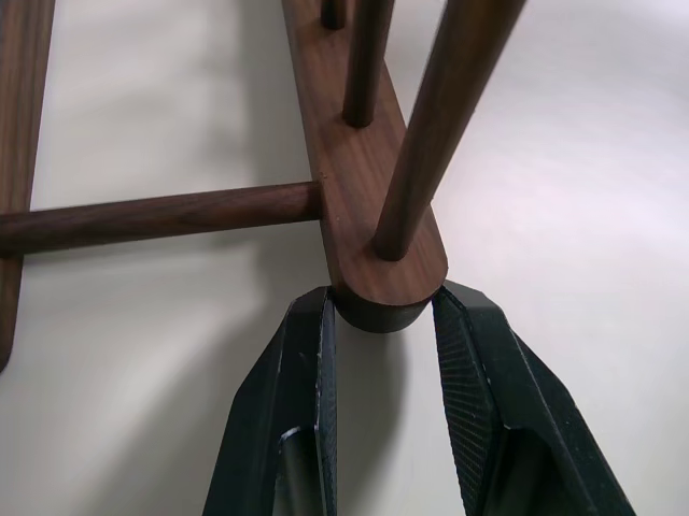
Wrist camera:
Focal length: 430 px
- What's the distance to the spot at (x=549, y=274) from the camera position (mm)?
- 127 mm
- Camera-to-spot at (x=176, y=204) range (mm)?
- 97 mm
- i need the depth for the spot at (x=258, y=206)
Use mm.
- 100 mm
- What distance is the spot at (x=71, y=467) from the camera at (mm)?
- 92 mm
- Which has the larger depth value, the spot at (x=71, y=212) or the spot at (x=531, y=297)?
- The spot at (x=531, y=297)
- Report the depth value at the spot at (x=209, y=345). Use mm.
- 104 mm
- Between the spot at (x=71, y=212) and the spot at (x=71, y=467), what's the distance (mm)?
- 57 mm
